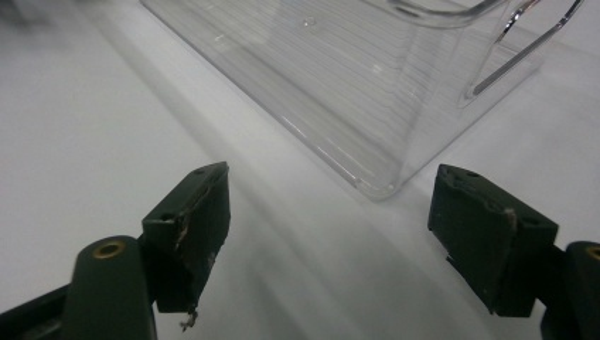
From the camera's viewpoint, is point x=176, y=269 closer in than the tray seen at x=368, y=78? Yes or no? Answer: yes
Report the point-to-point distance between the tray seen at x=368, y=78 and point x=483, y=173. Measure in centimeters. No need to be exact. Tell me briefly. Answer: Best guess: 8 centimetres.
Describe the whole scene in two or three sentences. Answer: A clear plastic container with a ridged base and curved metal wire at its upper right rests on a pale surface. Two worn gripper fingers reach in from the left and right edges, with an empty gap between them. The container's nearest corner points towards that gap.
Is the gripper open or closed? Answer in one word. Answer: Open
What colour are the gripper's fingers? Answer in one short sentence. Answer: The gripper's fingers are black.
How far does the camera sit from point x=123, y=183, in centimeters? No need to be exact. Tell me briefly. Answer: 14 centimetres.
